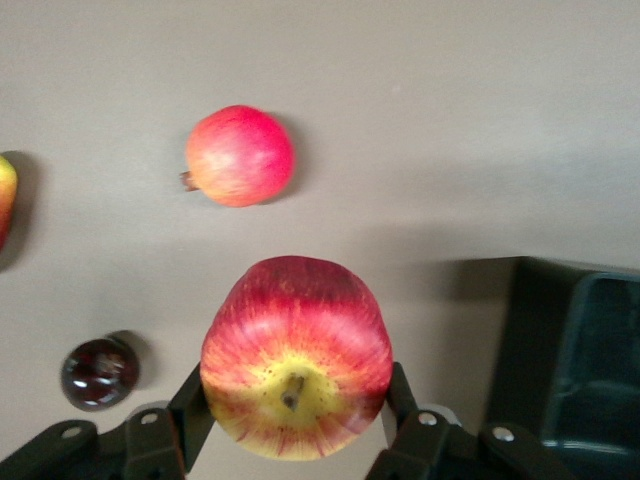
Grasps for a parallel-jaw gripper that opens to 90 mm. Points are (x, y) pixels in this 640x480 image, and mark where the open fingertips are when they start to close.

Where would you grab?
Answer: [[230, 216], [256, 98]]

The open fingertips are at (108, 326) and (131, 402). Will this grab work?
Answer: Yes

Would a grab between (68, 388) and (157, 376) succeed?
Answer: Yes

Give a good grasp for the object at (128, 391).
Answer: [[76, 333], [139, 401]]

